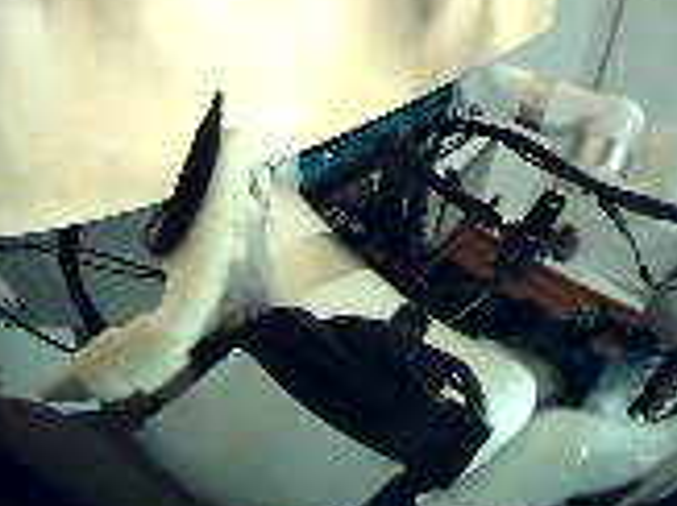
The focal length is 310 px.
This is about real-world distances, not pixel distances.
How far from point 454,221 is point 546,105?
121.7 cm

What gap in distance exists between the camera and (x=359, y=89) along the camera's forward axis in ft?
0.934

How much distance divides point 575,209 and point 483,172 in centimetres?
51.1

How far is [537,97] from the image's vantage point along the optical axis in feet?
1.373

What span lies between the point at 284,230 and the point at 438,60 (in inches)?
10.74

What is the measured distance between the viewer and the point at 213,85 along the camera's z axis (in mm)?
196

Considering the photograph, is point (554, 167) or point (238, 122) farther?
point (554, 167)

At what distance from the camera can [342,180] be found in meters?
0.477

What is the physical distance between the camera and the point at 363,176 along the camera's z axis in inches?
19.78

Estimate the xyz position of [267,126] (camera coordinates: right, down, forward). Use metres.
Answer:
(-0.060, -0.098, 0.254)

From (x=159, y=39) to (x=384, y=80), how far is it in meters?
0.229

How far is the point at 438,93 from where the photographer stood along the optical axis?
47.9cm

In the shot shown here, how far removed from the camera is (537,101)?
42.0 centimetres

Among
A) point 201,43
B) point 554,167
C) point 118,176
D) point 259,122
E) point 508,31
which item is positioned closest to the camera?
point 201,43

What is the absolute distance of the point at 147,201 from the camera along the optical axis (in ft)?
0.809

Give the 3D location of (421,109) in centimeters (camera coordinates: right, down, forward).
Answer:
(13.6, -21.7, 47.9)

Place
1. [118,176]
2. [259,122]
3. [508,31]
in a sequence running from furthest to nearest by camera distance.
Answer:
[508,31], [259,122], [118,176]

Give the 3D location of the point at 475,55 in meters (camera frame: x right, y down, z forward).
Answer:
(0.213, -0.267, 0.391)

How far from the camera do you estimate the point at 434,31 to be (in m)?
0.290

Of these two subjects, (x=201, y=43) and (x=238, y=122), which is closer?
(x=201, y=43)

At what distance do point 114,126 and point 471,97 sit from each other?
0.532 meters

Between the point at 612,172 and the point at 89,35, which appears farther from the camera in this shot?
the point at 612,172

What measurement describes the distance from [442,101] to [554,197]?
0.266m
